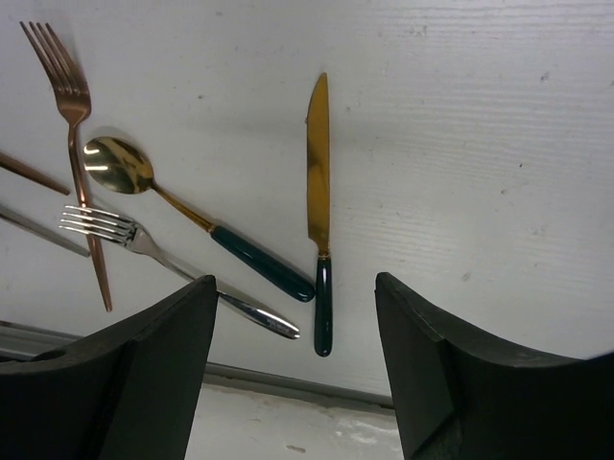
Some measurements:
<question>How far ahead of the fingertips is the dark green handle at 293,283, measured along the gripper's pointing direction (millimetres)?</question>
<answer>63 mm</answer>
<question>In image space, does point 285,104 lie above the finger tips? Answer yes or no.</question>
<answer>yes</answer>
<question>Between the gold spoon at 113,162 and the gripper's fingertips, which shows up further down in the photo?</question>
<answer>the gripper's fingertips</answer>
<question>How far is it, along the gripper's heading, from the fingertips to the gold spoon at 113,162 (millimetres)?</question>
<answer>118 mm</answer>
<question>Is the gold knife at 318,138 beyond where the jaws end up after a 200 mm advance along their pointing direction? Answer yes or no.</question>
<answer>no</answer>
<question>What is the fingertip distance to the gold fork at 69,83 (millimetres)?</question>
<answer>219 mm</answer>
